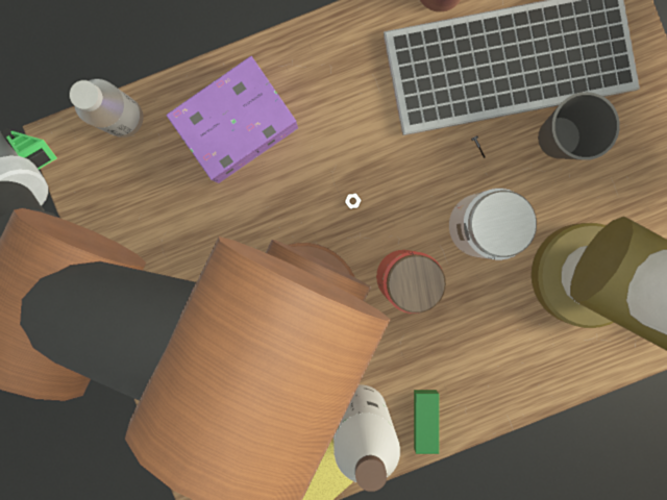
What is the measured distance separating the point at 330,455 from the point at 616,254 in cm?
40.7

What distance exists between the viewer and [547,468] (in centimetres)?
153.3

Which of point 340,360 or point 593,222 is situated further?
point 593,222

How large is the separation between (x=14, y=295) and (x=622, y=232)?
0.541 m

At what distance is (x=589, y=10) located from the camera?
2.539 feet

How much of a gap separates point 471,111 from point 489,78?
0.155 feet

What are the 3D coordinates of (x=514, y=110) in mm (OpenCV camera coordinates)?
(226, -174, 776)

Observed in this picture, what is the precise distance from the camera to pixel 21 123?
150.3 cm

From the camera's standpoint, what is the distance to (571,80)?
776 millimetres

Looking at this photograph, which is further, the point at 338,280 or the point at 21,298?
the point at 338,280

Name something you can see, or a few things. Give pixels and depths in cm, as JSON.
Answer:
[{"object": "box", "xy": [232, 120], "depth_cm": 73.6}, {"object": "block", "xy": [426, 421], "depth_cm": 77.6}, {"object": "bottle", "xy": [106, 107], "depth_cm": 68.6}]

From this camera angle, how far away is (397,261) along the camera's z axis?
670 mm

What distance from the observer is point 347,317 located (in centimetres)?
30.3

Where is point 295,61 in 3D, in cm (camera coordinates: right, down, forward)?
(-4.8, -23.8, 78.7)

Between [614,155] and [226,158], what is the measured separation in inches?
19.19

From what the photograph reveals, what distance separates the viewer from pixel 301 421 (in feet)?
1.001

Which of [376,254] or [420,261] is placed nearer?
[420,261]

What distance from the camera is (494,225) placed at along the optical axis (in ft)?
2.239
